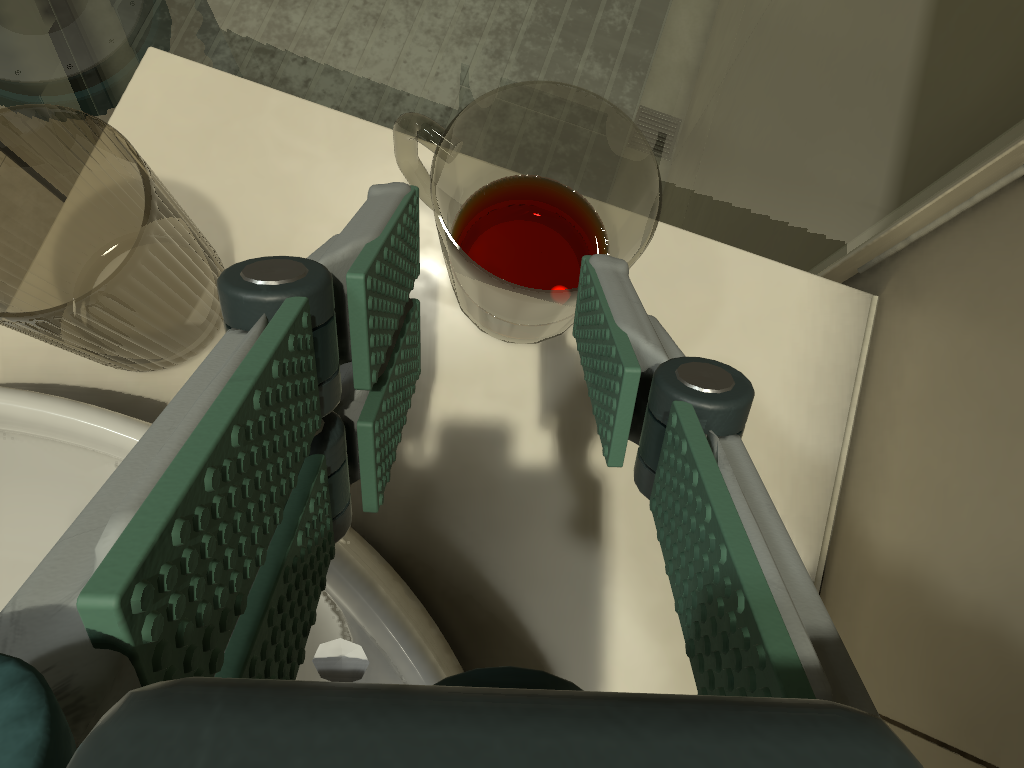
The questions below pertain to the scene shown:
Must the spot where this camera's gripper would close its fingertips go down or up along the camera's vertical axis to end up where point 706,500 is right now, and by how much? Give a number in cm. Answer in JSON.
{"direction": "down", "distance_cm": 3.4}

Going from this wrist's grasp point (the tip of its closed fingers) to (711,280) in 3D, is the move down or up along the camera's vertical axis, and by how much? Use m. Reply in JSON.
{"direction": "up", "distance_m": 0.039}

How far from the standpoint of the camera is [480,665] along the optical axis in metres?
0.295

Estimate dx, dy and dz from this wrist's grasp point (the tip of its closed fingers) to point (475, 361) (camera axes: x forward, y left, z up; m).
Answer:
(0.150, 0.015, -0.005)

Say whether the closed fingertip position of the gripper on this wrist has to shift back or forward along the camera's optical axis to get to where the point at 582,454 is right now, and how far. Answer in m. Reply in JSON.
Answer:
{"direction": "forward", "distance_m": 0.145}

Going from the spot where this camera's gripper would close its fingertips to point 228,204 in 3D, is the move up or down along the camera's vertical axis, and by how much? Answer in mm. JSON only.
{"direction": "up", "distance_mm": 76}

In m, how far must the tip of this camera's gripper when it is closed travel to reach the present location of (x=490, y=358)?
0.151

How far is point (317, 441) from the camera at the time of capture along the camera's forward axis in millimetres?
130

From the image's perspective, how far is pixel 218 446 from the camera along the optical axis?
75 mm

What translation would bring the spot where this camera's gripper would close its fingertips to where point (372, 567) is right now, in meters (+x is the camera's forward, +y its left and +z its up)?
(0.073, 0.050, -0.087)

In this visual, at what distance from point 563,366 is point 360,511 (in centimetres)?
12.3

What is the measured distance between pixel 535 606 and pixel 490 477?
2.52 inches

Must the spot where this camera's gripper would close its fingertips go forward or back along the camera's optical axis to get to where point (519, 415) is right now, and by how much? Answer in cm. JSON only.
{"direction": "forward", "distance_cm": 14.6}

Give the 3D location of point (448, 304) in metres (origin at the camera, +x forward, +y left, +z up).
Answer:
(0.330, 0.033, 0.041)

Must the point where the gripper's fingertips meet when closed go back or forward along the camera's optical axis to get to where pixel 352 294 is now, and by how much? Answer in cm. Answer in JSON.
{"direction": "back", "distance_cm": 5.2}

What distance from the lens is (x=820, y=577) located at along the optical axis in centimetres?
31.5

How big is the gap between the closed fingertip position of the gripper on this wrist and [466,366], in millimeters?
150

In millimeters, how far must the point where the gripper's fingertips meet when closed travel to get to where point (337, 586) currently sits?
115

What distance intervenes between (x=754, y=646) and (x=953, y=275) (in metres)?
0.290

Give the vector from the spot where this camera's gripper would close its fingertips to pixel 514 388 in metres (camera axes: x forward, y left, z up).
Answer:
(0.149, -0.005, -0.019)
